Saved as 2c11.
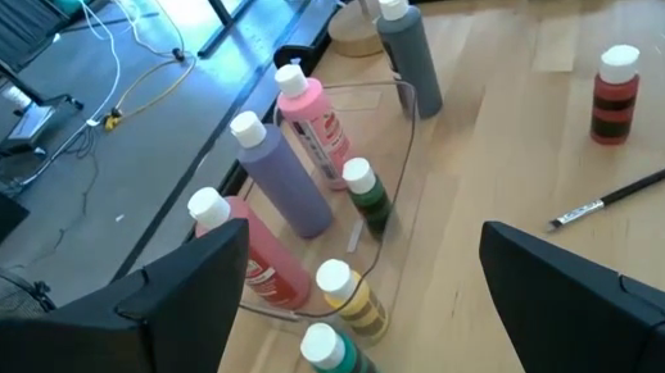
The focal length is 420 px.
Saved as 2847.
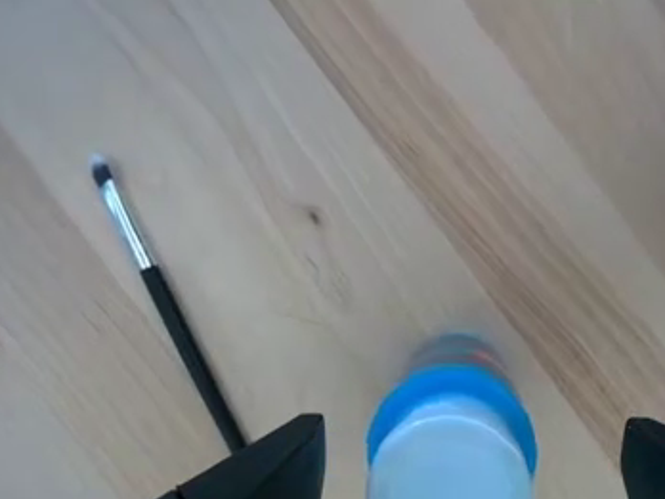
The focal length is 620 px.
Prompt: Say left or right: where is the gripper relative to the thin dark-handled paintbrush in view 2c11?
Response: left

